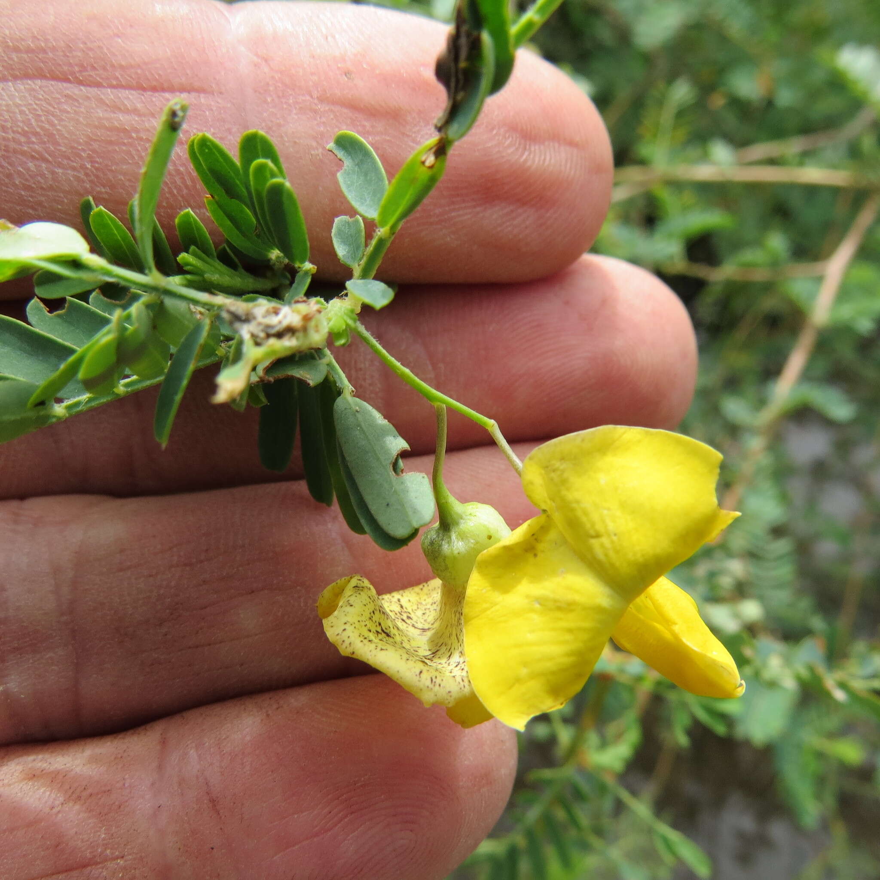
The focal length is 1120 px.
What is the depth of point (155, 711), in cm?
13.0
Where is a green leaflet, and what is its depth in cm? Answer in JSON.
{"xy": [157, 178], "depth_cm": 8.5}
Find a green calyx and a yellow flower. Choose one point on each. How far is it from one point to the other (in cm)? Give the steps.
Green calyx: at (460, 538), depth ≈ 10.2 cm
Yellow flower: at (558, 584), depth ≈ 9.1 cm
Difference in the image plane ≈ 0.8 cm
Depth difference = 10.2 - 9.1 = 1.1 cm
Total distance = √(difference in the image plane² + depth difference²) = √(0.8² + 1.1²) = 1.4 cm
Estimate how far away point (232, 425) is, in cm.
13.0
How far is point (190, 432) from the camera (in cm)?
13.0
